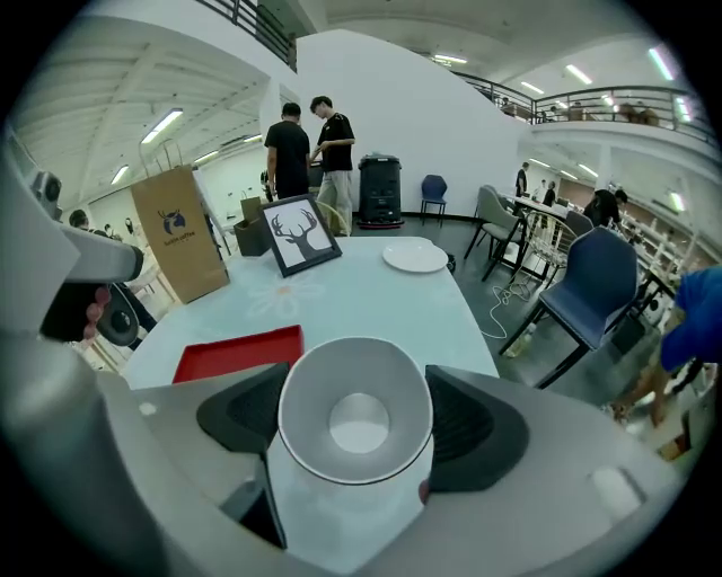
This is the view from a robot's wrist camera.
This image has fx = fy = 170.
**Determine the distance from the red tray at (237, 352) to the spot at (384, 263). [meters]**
0.315 meters.

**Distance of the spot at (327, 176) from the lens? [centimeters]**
177.1 centimeters.

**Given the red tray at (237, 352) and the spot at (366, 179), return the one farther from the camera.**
The spot at (366, 179).

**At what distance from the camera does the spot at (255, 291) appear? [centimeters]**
31.7 centimeters.

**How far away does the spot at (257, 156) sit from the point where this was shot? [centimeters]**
326.9 centimeters.

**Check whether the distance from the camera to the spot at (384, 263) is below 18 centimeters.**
No.

